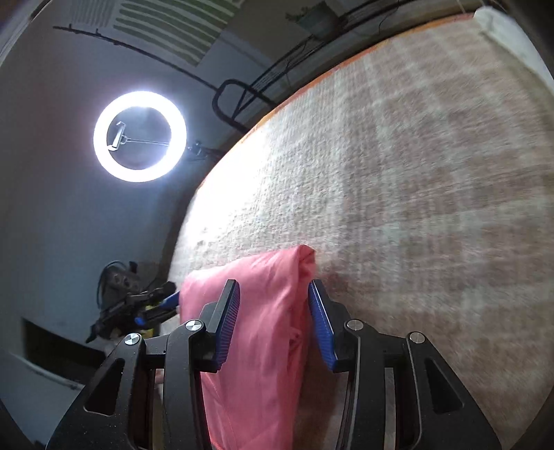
[INFO] the point at 336,384 range from camera: 0.103 m
[INFO] the point at 241,168 range from camera: 0.377 m
[INFO] point-to-point distance the point at 215,338–the point at 241,168: 0.345 m
[INFO] the point at 356,286 distance from viewpoint: 0.123 m
[INFO] camera distance the point at 343,249 minus the point at 397,383: 0.090 m
[INFO] lens-to-point at 215,338 distance: 0.070 m
